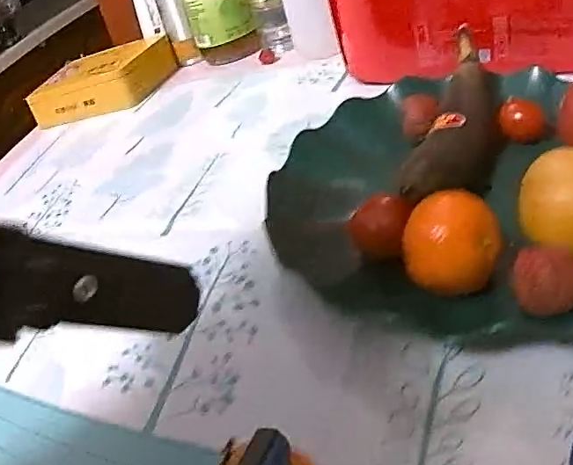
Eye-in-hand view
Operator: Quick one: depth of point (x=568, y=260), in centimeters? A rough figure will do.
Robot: approx. 19cm
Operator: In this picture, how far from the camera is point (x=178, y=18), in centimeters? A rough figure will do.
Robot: approx. 60cm
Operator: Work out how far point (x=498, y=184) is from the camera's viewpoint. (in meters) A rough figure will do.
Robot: approx. 0.28m
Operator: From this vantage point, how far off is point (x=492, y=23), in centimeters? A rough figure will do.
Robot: approx. 36cm
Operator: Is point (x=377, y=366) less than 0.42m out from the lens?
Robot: yep
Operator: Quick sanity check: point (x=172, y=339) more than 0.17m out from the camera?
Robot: yep
